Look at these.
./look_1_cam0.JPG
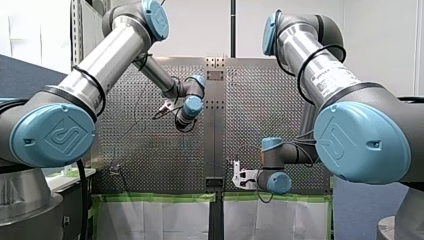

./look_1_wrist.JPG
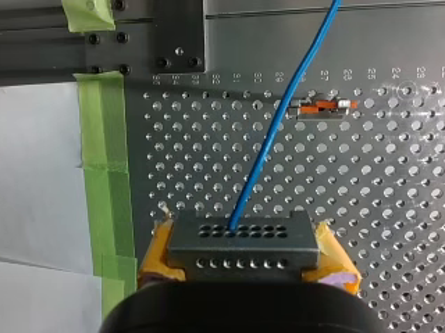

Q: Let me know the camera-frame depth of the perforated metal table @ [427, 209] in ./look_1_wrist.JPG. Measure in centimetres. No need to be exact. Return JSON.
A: {"result_cm": 37}
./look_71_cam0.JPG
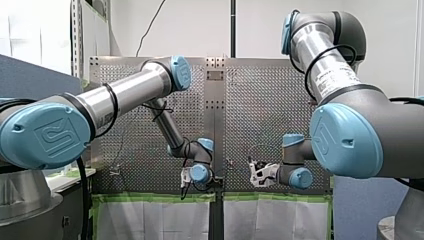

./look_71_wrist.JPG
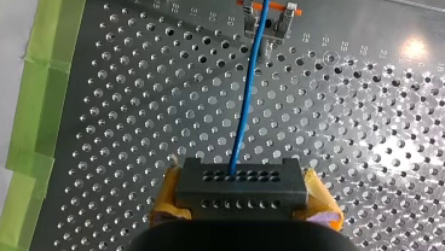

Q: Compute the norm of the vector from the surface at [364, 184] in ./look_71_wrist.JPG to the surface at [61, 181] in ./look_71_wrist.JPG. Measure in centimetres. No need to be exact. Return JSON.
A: {"result_cm": 32}
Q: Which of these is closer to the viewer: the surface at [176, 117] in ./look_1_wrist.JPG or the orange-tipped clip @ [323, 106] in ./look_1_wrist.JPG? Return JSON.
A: {"result": "orange-tipped clip @ [323, 106] in ./look_1_wrist.JPG"}
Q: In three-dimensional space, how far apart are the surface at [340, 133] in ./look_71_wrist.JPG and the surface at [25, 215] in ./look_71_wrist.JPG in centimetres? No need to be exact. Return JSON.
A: {"result_cm": 35}
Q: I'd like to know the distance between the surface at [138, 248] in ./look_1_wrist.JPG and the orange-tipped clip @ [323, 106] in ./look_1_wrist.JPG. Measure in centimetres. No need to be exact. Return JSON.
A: {"result_cm": 29}
